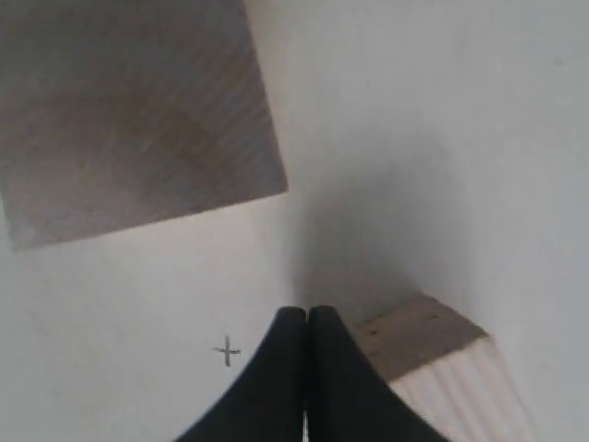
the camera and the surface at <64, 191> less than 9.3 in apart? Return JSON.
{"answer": true}
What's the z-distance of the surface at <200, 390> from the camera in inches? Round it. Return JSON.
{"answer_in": 7}
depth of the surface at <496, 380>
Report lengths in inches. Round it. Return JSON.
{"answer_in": 5}
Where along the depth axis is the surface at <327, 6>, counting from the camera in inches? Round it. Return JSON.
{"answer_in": 7}
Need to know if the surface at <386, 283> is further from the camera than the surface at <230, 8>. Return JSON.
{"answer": true}
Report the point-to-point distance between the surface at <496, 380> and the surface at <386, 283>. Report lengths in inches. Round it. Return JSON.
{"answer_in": 2}
